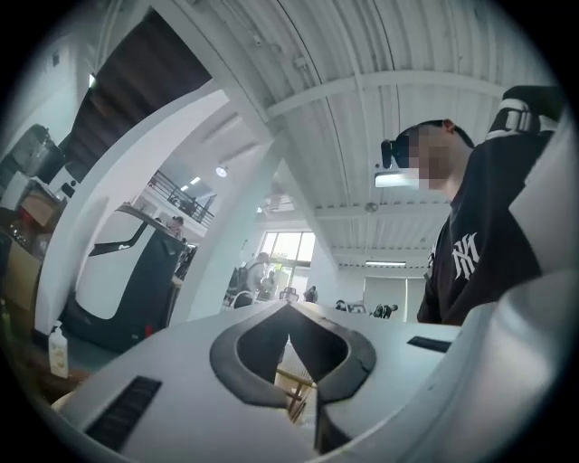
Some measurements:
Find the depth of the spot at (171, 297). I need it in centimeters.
Approximately 86.0 cm

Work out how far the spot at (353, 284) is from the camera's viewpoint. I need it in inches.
Approximately 177.7 in

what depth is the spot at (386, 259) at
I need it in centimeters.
Approximately 322.6 cm

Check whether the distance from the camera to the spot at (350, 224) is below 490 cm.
Yes

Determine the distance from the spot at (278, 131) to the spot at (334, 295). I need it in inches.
Approximately 200.3 in

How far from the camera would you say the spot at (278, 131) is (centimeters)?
Approximately 137.5 cm

